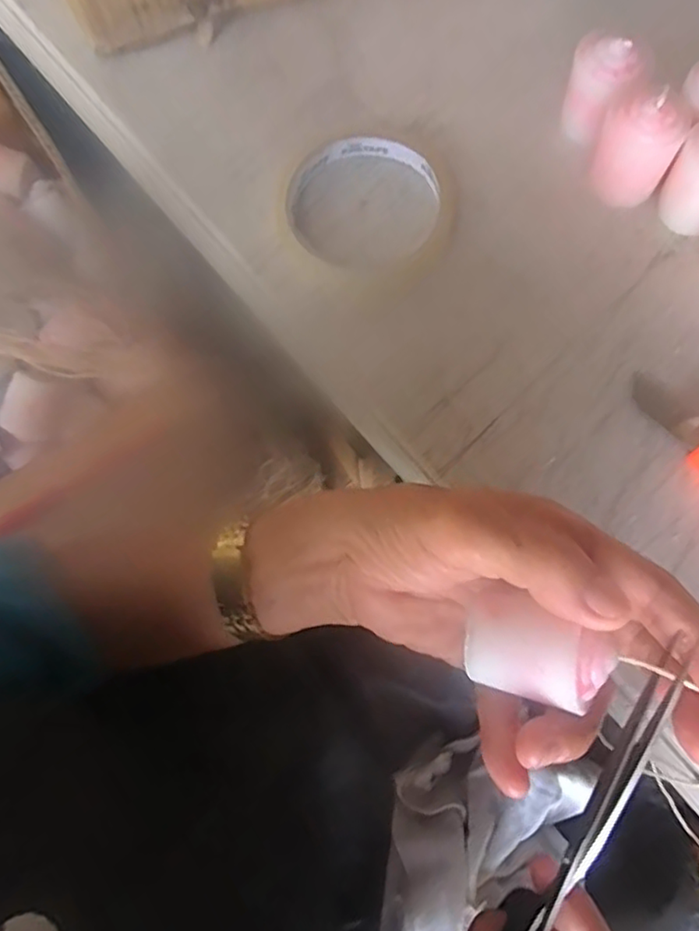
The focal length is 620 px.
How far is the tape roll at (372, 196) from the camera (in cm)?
31.7
